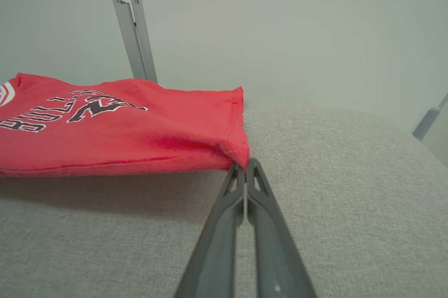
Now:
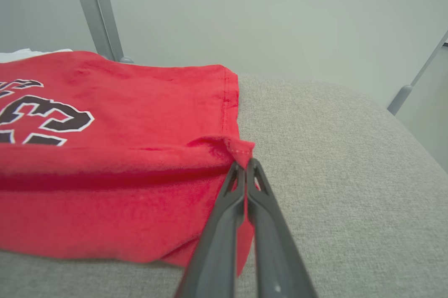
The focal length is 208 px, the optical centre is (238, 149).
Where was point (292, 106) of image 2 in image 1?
[317, 135]
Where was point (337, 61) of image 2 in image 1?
[359, 85]
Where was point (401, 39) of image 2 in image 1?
[426, 63]
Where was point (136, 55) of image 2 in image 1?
[168, 83]
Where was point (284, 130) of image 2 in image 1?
[310, 160]
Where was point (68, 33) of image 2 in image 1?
[111, 66]
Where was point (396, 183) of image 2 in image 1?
[424, 215]
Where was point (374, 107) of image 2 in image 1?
[400, 135]
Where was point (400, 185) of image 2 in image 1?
[428, 217]
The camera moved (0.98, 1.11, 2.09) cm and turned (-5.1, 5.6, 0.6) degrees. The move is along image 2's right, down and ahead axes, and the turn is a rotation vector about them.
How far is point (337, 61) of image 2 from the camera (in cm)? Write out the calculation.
Same point in image 1: (359, 85)
Lens distortion: small
Corrected for the turn = (359, 85) rotated by (5.1, -5.6, -0.6) degrees = (336, 67)
Shift in y = 67 - 61 = 6 px, too small to triangulate
Estimated depth ≈ 64.0 cm
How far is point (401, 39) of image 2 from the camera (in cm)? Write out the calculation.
Same point in image 1: (426, 63)
Lens distortion: too large to triangulate
Estimated depth ≈ 59.8 cm
